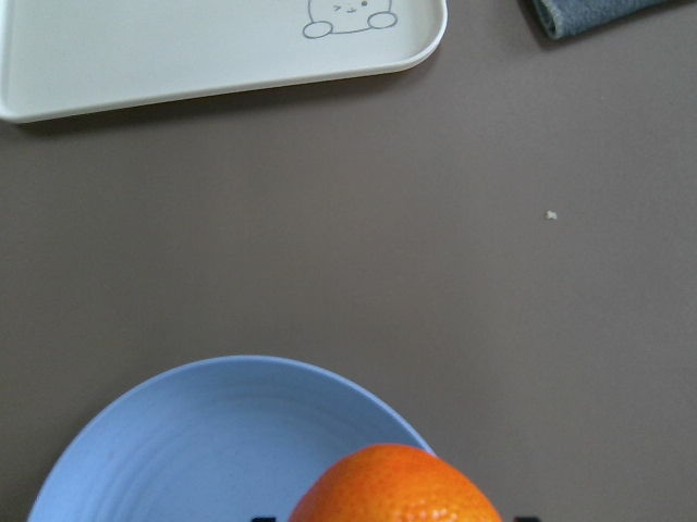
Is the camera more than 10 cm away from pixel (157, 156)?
yes
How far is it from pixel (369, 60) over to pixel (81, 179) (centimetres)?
~19.7 cm
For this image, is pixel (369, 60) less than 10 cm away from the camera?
no
